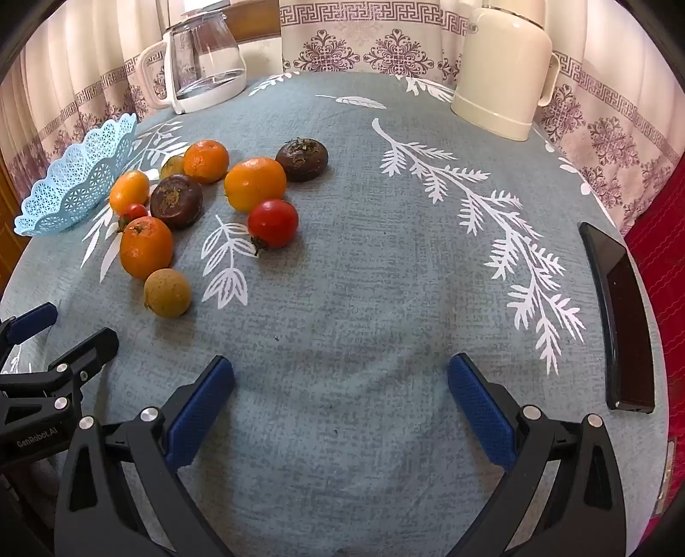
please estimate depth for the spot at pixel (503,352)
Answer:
The depth is 11cm.
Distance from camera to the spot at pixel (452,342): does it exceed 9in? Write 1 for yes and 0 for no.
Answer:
0
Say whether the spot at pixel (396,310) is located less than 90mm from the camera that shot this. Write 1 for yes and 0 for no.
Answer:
0
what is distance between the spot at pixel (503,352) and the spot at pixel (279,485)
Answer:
That's roughly 12cm.
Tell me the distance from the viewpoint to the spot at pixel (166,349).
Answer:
It's roughly 11cm from the lens.
